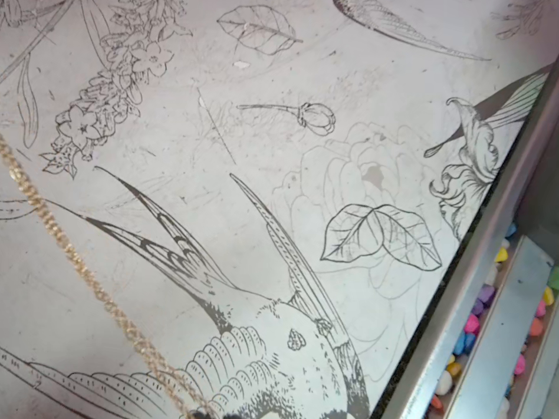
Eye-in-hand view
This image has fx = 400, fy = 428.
Q1. What's the camera depth reading for the point at (170, 312) (inches)?
A1. 6.3 inches

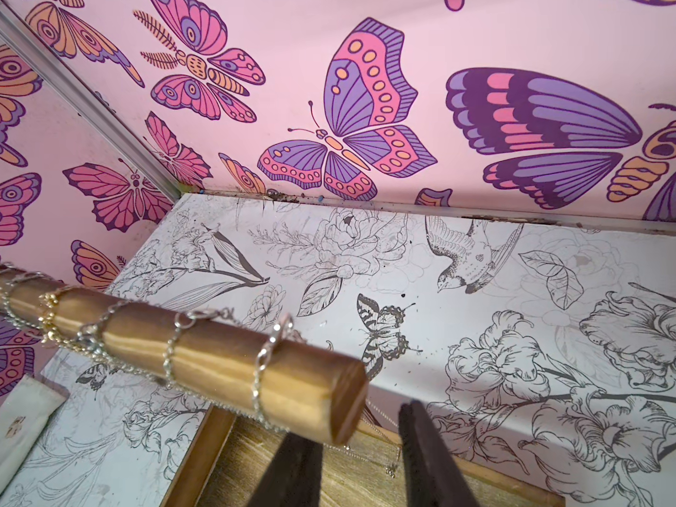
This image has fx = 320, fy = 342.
Q2. What's the camera depth reading for the tall crossbar at (205, 354) (inches)?
A2. 3.4 inches

